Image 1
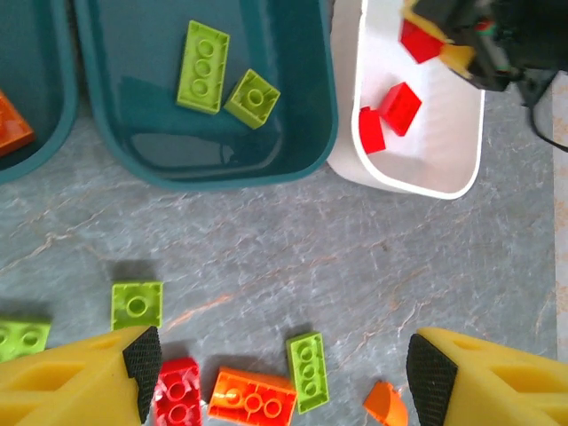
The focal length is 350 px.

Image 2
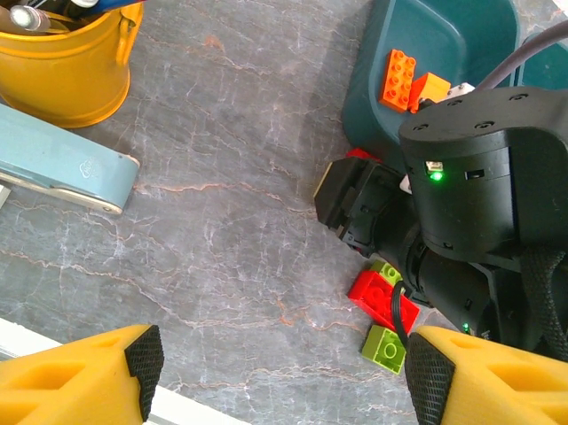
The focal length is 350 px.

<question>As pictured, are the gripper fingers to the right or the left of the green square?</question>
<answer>left</answer>
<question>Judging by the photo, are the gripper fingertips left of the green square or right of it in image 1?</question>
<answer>right</answer>
